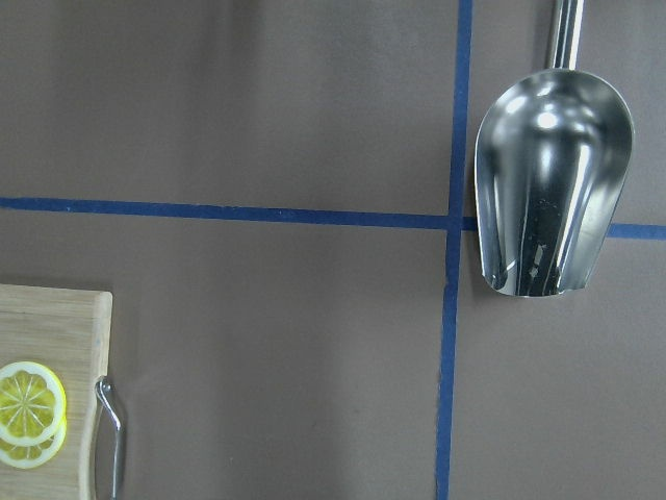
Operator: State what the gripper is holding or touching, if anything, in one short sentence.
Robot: No gripper is visible in the photo, and nothing in view is seen being held.
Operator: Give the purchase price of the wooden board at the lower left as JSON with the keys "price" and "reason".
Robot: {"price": null, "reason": "The photo doesn't show what the board cost."}
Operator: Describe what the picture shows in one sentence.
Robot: A shiny metal scoop lies on a grey-brown surface crossed by blue lines, with a wooden board bearing a lemon-slice design and a metal handle at the lower left.
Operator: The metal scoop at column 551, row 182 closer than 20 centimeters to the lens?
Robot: no
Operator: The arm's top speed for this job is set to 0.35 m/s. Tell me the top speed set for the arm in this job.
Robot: 0.35 m/s
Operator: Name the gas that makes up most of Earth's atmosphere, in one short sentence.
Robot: Nitrogen makes up most of Earth's atmosphere.
